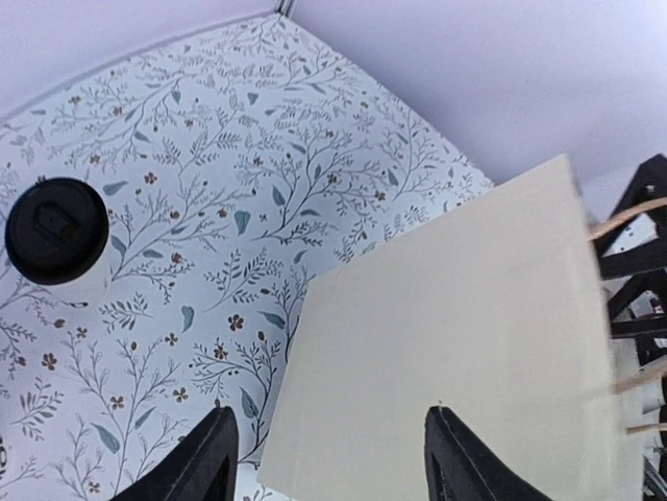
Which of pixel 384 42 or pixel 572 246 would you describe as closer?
pixel 572 246

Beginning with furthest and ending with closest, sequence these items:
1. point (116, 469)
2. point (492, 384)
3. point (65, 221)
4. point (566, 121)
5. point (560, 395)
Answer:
point (566, 121), point (116, 469), point (65, 221), point (492, 384), point (560, 395)

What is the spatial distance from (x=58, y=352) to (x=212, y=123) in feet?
1.142

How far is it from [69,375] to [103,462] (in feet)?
0.286

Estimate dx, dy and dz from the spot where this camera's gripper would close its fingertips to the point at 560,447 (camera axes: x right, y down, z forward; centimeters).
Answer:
(8.8, 2.6, 0.9)

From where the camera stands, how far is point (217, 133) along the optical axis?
45.2cm

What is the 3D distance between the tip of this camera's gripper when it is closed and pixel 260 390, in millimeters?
258

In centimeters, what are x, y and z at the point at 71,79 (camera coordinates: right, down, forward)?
(-39.1, -24.9, 39.7)

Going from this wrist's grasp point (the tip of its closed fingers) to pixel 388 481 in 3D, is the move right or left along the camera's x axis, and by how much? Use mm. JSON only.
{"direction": "right", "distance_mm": 29}

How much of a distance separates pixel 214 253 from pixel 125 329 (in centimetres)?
12.7

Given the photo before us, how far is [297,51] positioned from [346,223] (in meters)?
0.391

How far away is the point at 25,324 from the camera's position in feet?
0.835

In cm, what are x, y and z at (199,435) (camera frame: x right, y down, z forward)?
(-3.2, 4.6, 7.4)

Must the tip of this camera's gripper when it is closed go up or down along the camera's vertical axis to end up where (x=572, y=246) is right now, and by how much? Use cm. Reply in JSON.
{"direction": "up", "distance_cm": 5.1}

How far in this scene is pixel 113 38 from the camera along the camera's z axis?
42.4 cm

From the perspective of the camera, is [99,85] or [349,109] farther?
[349,109]

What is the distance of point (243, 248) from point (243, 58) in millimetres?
370

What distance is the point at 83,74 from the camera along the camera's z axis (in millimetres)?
410

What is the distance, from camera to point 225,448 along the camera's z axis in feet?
0.275

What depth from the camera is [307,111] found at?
543 mm

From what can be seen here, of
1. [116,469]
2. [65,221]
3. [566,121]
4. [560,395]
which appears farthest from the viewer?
[566,121]

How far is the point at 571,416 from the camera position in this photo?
106 mm

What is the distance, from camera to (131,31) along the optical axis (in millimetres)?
446

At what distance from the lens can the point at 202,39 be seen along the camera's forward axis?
21.27 inches

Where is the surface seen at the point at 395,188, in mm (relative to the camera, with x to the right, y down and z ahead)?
(99, -87, 533)
